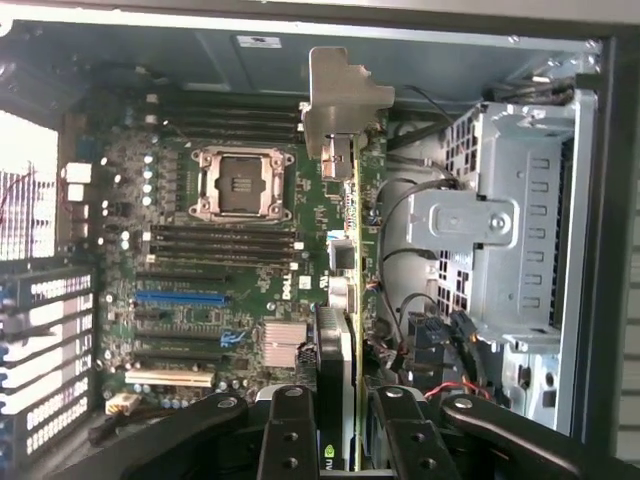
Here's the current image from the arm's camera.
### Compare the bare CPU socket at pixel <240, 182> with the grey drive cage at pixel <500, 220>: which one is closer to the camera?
the grey drive cage

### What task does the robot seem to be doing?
installing or removing a graphics card

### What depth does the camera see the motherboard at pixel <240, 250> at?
approximately 39.5 centimetres

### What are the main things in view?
computer case, motherboard, CPU socket, memory slots, expansion card, drive cage, cables, black gripper

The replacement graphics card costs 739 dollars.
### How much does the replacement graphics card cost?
739 dollars

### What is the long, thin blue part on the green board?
an expansion card slot

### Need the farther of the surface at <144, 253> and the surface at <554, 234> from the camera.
the surface at <144, 253>

